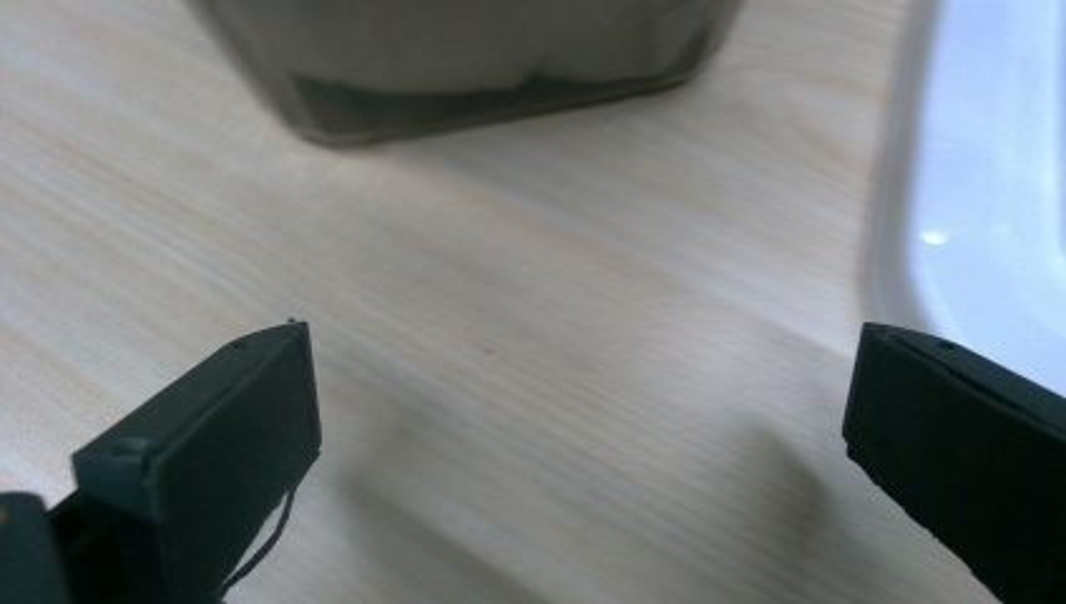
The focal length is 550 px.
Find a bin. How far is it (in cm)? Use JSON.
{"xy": [486, 64], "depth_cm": 12.4}
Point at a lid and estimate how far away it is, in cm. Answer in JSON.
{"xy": [981, 190], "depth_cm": 13.3}
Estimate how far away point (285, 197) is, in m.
0.14
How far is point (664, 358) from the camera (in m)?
0.12
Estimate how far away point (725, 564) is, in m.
0.10
